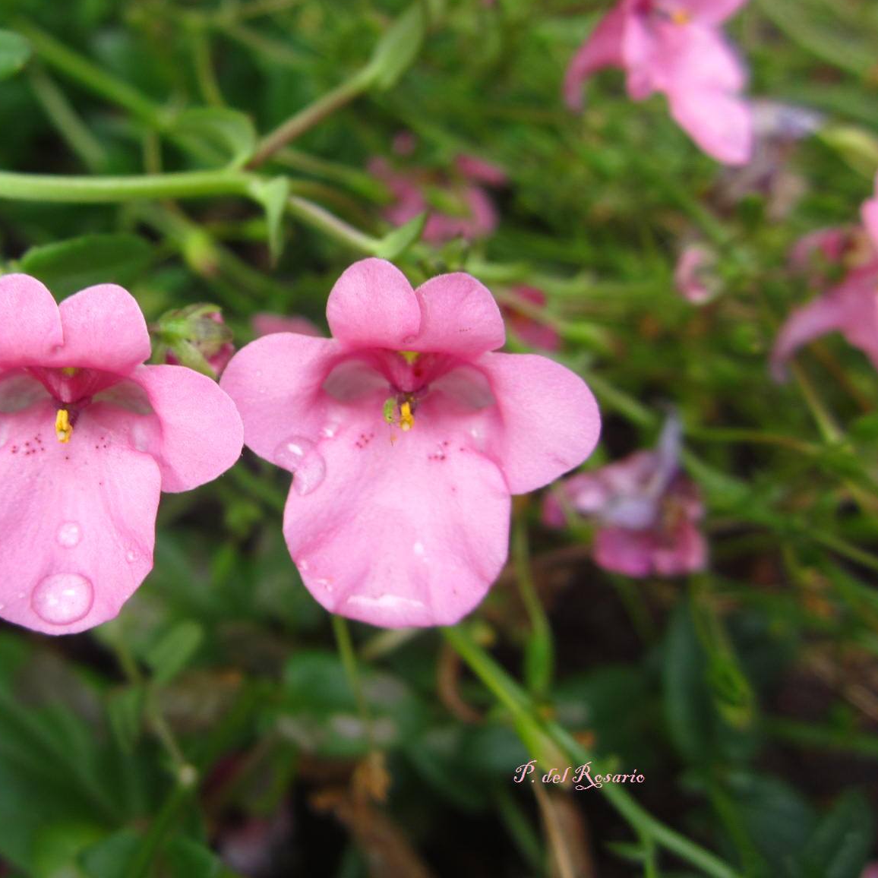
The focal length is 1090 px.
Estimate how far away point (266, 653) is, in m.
0.090
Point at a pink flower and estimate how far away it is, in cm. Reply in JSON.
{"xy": [408, 440], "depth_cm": 6.4}
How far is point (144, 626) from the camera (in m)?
0.089
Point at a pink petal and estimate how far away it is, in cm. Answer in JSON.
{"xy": [399, 523], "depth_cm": 6.0}
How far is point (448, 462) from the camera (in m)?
0.062
